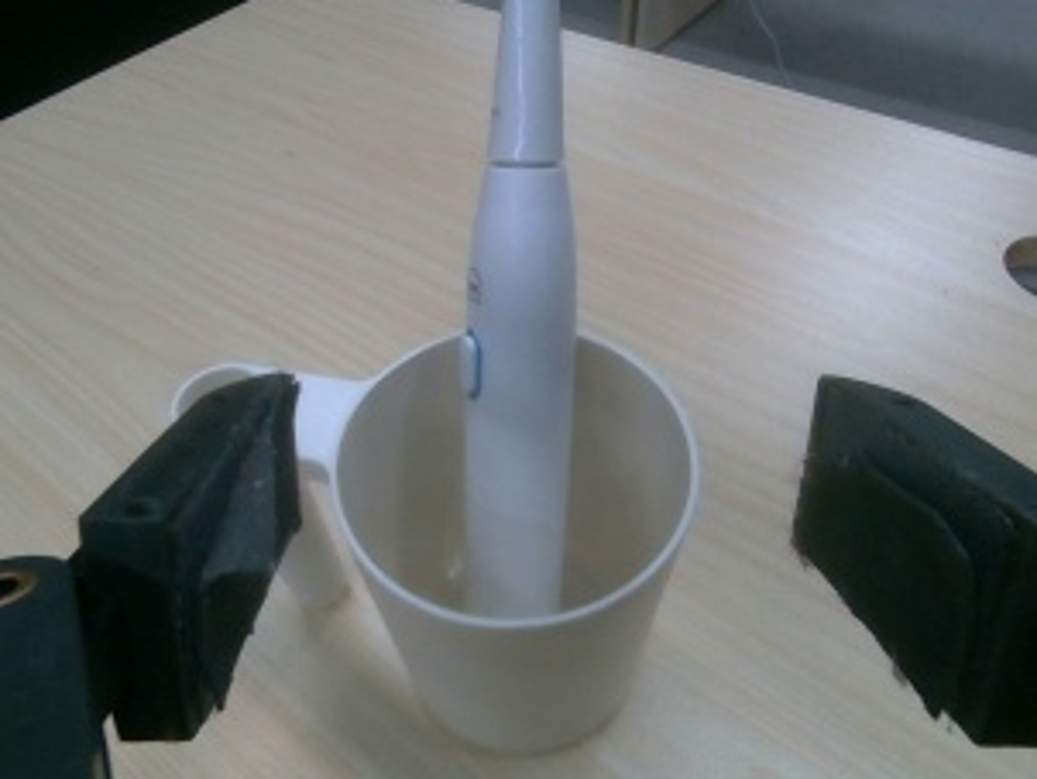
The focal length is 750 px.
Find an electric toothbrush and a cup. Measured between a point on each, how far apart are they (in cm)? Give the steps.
Electric toothbrush: pixel (520, 300), depth ≈ 15.2 cm
Cup: pixel (516, 681), depth ≈ 15.6 cm
Offset across the image ≈ 8.0 cm
Depth offset = 15.6 - 15.2 = 0.4 cm
Distance = sqrt(offset across the image^2 + depth offset^2) = sqrt(8.0^2 + 0.4^2) = 8.0 cm
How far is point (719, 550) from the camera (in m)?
0.243
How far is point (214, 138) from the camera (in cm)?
43.2
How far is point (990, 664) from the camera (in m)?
0.068
